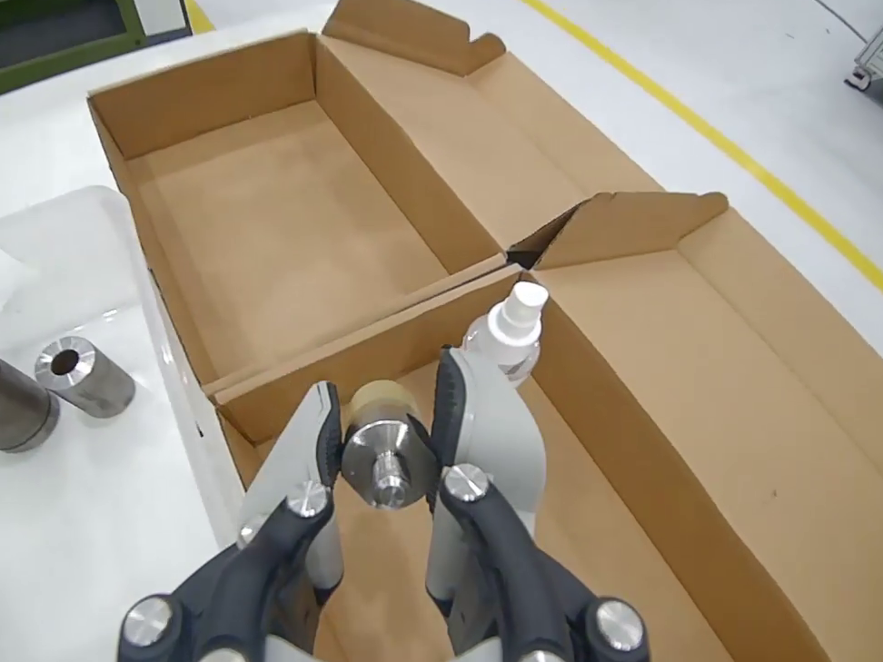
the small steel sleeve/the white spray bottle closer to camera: the white spray bottle
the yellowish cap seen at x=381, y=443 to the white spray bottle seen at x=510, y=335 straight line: 5 inches
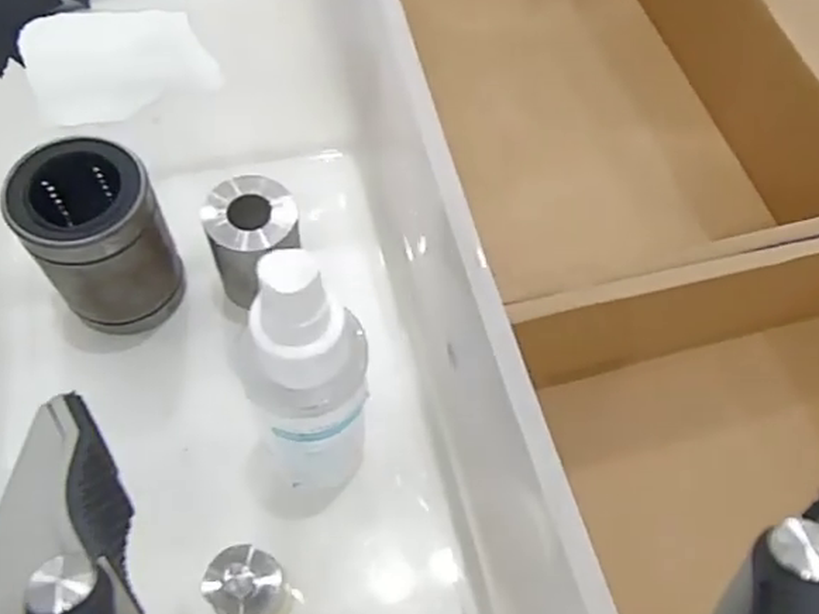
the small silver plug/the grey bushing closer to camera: the small silver plug
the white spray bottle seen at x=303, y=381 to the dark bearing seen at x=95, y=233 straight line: 4 inches
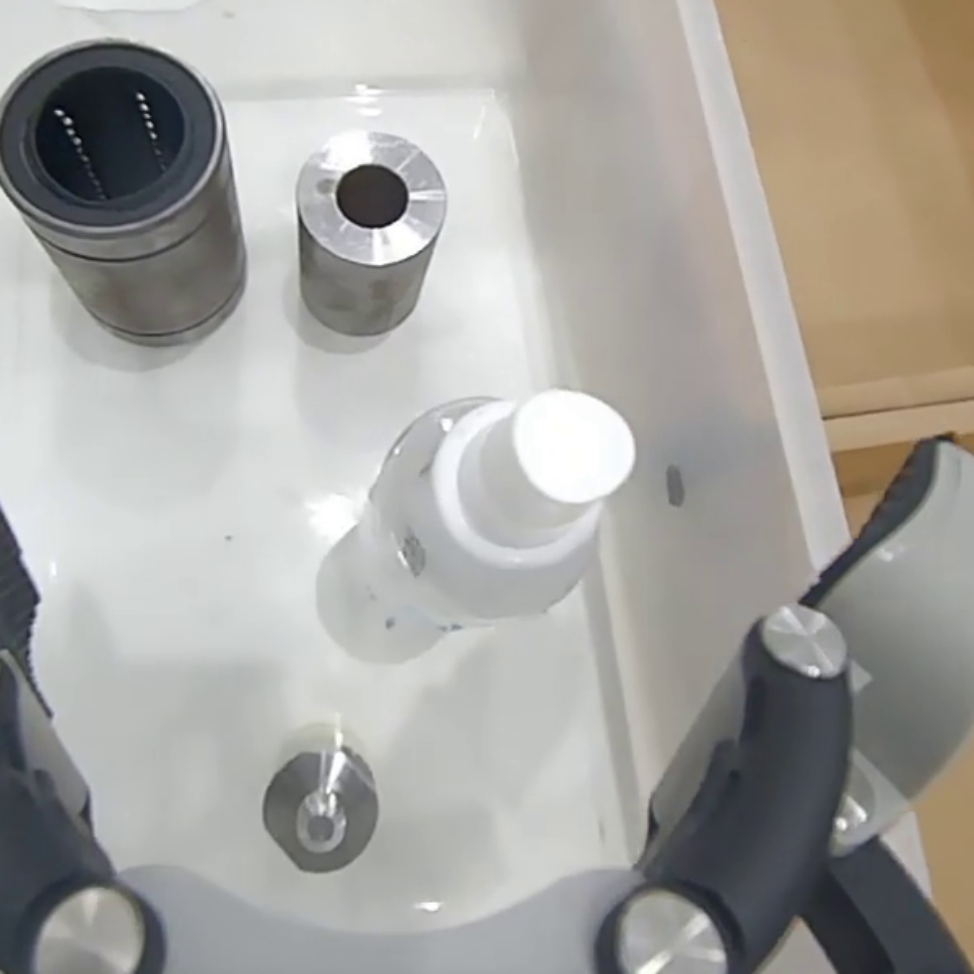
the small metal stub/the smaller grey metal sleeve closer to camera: the small metal stub
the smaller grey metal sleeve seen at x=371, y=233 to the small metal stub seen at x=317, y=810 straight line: 5 inches
